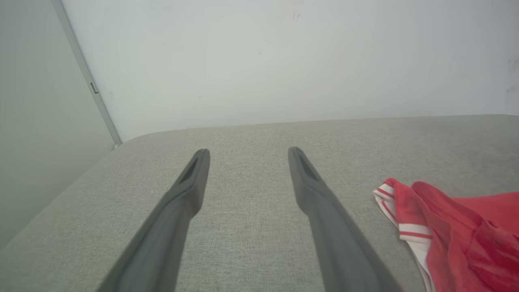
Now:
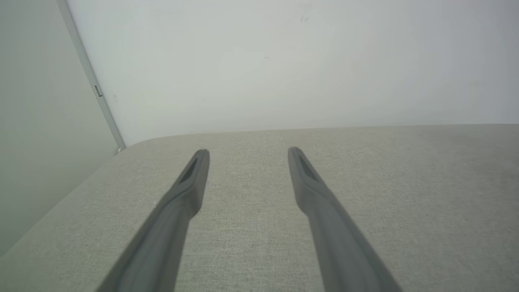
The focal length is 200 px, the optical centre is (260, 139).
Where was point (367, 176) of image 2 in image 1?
[354, 163]
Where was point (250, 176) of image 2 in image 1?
[244, 165]
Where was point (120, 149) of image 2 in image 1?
[116, 145]
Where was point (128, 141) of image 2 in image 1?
[124, 137]
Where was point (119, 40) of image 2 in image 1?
[113, 37]
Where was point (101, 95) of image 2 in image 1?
[97, 92]
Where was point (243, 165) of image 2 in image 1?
[237, 156]
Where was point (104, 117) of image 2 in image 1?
[100, 114]
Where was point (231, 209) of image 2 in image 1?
[225, 195]
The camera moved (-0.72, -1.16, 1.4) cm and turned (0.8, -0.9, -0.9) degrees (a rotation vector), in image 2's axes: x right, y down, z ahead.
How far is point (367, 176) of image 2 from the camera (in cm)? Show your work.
In image 1: (354, 163)
Lens distortion: small
With the camera's turn undone = (354, 163) rotated by (-0.8, 0.9, 0.9) degrees = (358, 168)
Disparity in x = 358 − 367 = -9 px, too small to triangulate
Depth ≈ 30.9 cm
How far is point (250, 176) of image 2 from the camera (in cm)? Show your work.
In image 1: (244, 165)
Lens distortion: small
With the camera's turn undone = (244, 165) rotated by (-0.8, 0.9, 0.9) degrees = (247, 168)
Disparity in y = 168 − 176 = -8 px, too small to triangulate
Depth ≈ 33.1 cm
